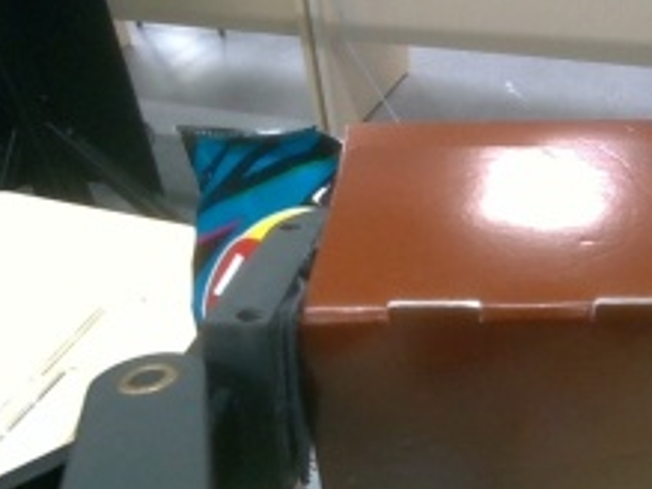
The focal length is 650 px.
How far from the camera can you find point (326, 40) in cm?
163.5

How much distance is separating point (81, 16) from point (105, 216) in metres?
0.85

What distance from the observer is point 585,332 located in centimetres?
7.1

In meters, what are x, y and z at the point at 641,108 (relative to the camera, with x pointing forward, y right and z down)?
(1.840, 0.967, -0.416)

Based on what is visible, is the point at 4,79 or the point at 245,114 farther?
the point at 245,114

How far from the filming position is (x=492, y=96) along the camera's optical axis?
78.83 inches

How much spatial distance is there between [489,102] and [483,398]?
202.1 centimetres

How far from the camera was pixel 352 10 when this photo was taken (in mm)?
1564

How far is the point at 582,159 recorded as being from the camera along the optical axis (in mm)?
94

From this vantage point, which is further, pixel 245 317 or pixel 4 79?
pixel 4 79

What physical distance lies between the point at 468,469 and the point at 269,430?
1.12 inches

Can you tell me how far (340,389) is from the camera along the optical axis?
0.264 ft

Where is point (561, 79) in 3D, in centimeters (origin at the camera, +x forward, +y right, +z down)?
(205.0, 78.6, -55.5)

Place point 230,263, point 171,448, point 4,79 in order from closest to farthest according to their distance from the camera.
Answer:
1. point 171,448
2. point 230,263
3. point 4,79

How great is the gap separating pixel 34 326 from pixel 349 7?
1289 millimetres

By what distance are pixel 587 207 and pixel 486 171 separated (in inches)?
0.63

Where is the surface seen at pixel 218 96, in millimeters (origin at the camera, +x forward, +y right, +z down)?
(2218, -343, -490)

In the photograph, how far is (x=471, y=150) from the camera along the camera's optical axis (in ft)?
0.33

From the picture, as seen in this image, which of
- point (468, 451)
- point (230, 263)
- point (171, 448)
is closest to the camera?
point (171, 448)

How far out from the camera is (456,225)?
84 millimetres

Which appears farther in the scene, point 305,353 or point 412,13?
point 412,13

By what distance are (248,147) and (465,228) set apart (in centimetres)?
15.9

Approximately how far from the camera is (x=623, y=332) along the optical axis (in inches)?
2.78
